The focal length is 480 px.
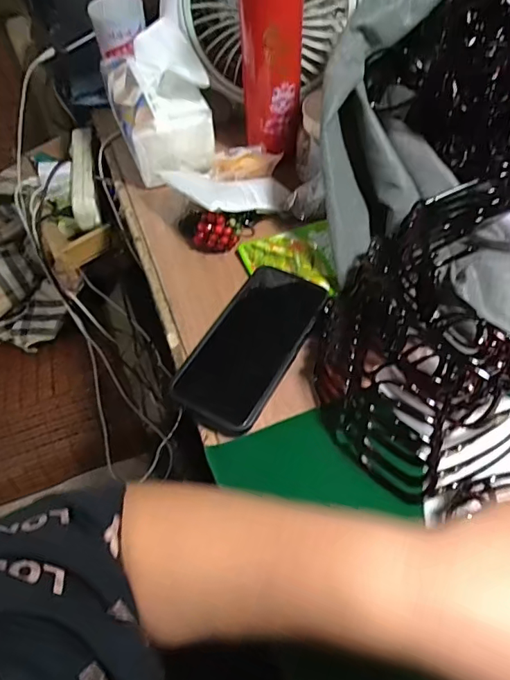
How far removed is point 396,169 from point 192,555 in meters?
0.38

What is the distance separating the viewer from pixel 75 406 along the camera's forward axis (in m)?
0.84

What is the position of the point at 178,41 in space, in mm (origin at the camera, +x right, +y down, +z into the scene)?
(-91, -355, 575)

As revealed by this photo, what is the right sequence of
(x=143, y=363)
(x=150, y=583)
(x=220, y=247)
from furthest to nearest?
(x=143, y=363)
(x=220, y=247)
(x=150, y=583)

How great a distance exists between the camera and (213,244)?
1.635ft

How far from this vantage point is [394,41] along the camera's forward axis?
1.416 feet

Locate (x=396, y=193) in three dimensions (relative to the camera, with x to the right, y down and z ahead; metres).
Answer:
(0.133, -0.137, 0.453)

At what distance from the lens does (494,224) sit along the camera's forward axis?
0.45 metres

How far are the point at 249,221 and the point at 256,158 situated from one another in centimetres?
7.0

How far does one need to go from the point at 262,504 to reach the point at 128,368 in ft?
2.19

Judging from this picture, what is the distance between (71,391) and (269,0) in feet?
2.17

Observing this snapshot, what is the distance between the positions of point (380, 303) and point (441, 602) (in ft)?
0.84

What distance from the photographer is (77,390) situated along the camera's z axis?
85.3 centimetres

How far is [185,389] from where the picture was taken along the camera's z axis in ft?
1.32

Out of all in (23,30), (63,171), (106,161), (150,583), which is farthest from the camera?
(23,30)

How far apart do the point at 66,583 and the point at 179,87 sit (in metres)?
0.49

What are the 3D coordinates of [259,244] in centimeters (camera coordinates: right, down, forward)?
(0.5, -10.0, 50.7)

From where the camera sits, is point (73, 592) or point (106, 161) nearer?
point (73, 592)

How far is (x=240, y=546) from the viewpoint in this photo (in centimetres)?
23.1

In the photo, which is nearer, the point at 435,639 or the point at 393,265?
the point at 435,639

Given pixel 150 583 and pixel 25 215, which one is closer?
pixel 150 583

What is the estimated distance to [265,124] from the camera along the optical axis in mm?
552

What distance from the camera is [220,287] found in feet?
1.60
